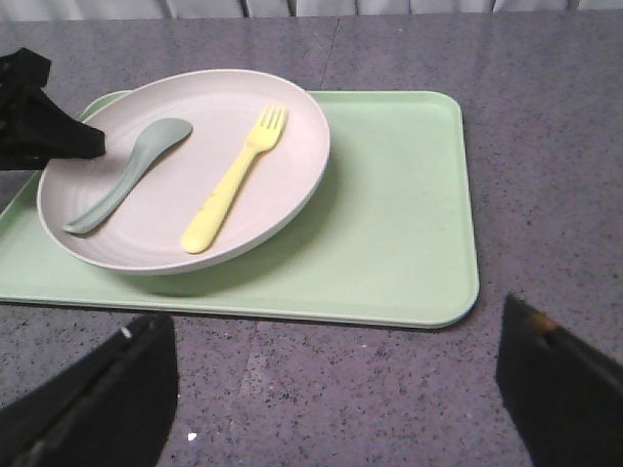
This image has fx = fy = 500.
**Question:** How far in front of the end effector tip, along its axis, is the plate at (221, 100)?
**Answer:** Roughly 396 mm ahead of the tips.

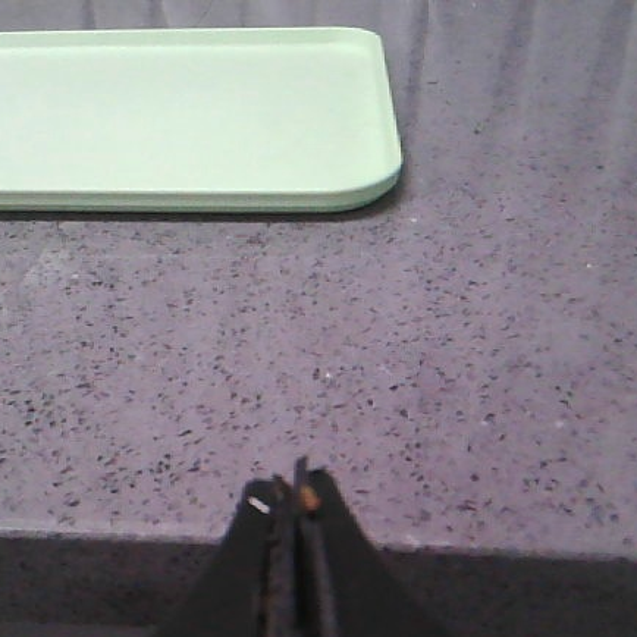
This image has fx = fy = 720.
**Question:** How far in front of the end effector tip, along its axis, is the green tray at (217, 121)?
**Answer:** Roughly 310 mm ahead of the tips.

